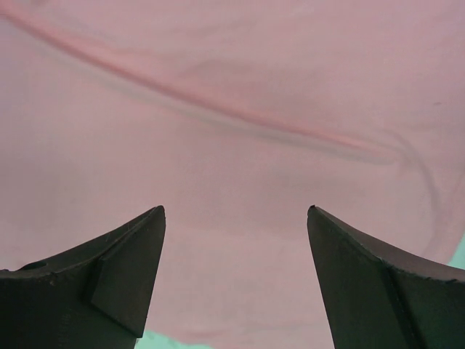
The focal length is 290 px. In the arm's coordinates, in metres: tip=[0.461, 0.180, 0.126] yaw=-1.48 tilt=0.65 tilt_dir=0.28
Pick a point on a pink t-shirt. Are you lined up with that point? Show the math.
Pink t-shirt: at (236, 114)
Spot straight below the gripper: (254, 169)
Offset right in the image: about -0.017 m
Offset up in the image: about 0.049 m
Image right, in the arm's axes = (cos(yaw), sin(yaw)) = (cos(-1.48), sin(-1.48)) = (0.091, -0.996)
Image up, in the arm's axes = (-sin(yaw), cos(yaw)) = (0.996, 0.091)
Move = offset right * image right + offset up * image up = -0.017 * (0.091, -0.996) + 0.049 * (0.996, 0.091) = (0.047, 0.021) m
Target = tip + move = (0.461, 0.180) + (0.047, 0.021) = (0.508, 0.201) m
Length of the move = sqrt(0.047^2 + 0.021^2) = 0.051 m
Lined up (within 0.02 m)? 0.051 >= 0.02, so no
